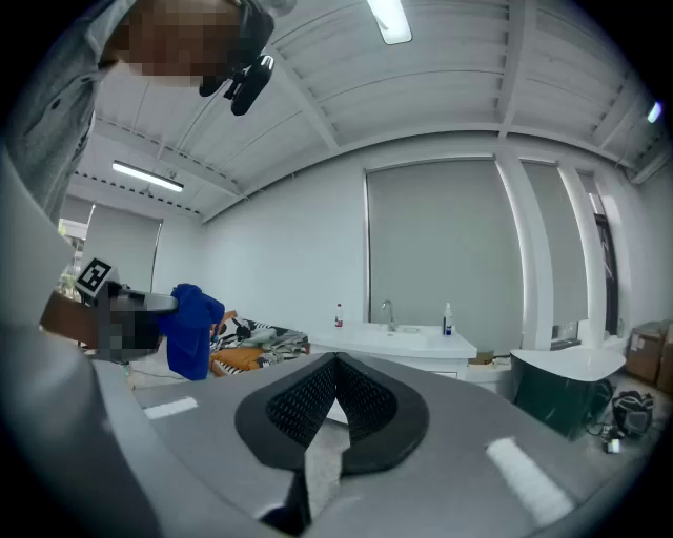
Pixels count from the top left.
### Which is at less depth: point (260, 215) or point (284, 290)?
point (284, 290)

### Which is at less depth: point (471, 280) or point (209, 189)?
point (471, 280)

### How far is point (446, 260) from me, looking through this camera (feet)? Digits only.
4.2

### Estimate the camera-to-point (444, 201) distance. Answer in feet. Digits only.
4.4

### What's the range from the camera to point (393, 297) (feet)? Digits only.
4.8

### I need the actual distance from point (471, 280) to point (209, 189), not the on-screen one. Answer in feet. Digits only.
13.5

